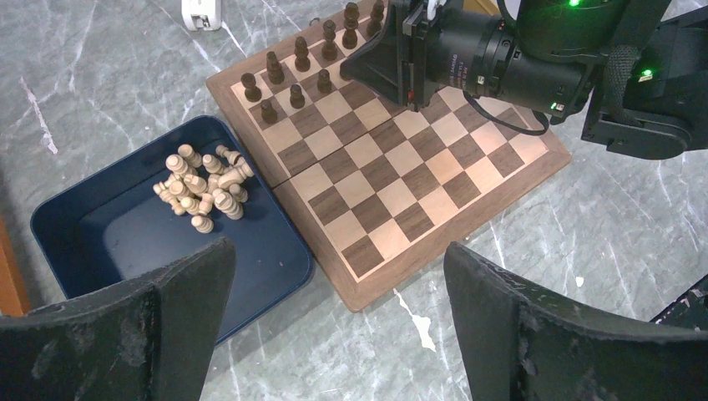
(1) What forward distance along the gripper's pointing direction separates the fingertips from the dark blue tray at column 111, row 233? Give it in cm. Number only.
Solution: 11.9
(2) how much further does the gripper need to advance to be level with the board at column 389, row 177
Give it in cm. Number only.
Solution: 17.1
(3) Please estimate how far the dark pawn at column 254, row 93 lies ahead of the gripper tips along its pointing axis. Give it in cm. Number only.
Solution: 23.9
